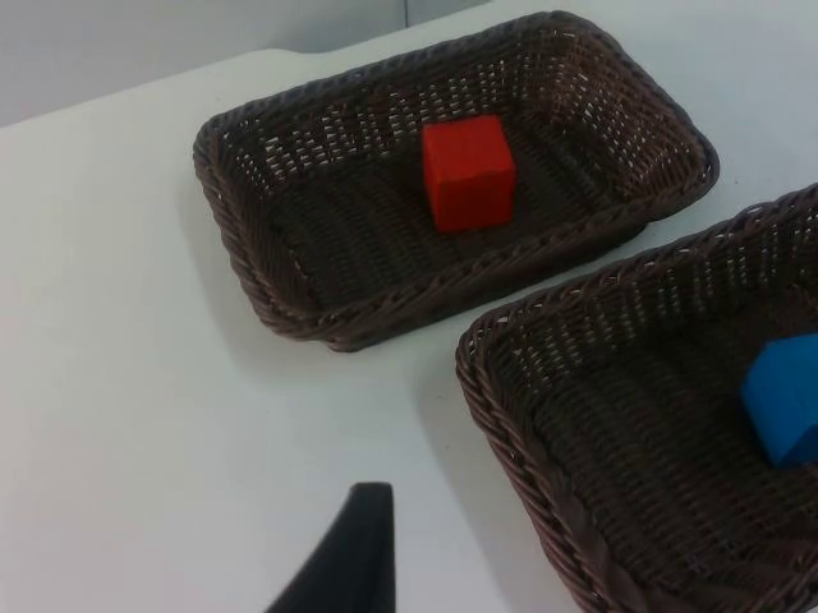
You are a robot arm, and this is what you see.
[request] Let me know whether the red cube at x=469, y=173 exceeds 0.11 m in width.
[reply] no
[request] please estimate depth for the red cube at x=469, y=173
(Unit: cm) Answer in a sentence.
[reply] The distance from the camera to the red cube at x=469, y=173 is 47.4 cm.
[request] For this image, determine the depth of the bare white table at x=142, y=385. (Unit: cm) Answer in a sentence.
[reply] The distance from the camera to the bare white table at x=142, y=385 is 48.1 cm.
